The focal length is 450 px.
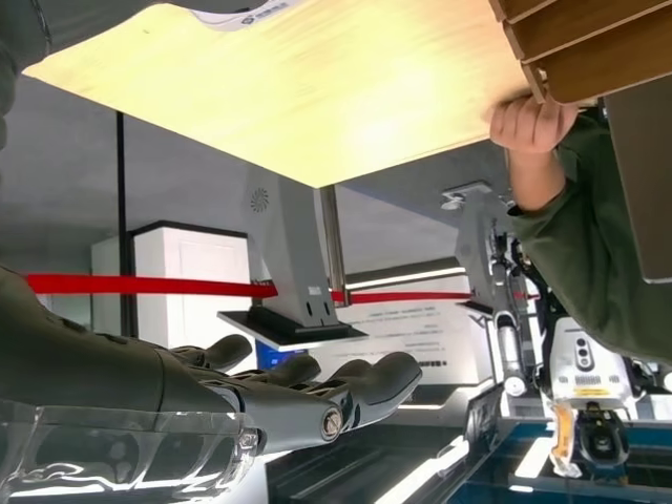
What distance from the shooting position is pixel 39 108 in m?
1.97

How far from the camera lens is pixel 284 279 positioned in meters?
1.54

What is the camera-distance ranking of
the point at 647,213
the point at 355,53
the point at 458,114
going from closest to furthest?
the point at 647,213 < the point at 355,53 < the point at 458,114

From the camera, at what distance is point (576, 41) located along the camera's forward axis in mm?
223

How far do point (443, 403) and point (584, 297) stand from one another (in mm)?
6052

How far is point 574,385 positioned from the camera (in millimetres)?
1872

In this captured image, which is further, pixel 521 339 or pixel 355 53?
pixel 521 339

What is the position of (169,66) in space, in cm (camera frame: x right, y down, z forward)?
(-14.9, -16.6, 39.5)

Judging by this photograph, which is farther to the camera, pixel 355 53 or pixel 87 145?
pixel 87 145

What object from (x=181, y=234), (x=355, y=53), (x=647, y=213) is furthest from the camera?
(x=181, y=234)

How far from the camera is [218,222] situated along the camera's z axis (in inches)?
149.28

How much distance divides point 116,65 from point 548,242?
25.27 inches

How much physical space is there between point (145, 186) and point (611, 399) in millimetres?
2808

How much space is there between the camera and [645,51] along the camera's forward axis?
22.9 cm

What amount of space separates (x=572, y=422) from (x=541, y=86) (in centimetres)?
203.6

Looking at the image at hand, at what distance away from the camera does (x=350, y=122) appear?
550mm

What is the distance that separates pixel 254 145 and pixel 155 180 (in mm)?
2565

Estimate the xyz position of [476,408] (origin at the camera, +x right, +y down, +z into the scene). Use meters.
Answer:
(1.487, 1.678, 4.895)

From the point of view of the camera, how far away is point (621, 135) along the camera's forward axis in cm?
32.6

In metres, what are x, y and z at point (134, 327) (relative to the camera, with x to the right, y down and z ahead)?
(-1.626, 0.607, 3.529)

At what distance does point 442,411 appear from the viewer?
20.547ft

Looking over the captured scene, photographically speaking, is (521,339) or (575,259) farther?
(521,339)

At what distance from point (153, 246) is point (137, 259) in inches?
9.22
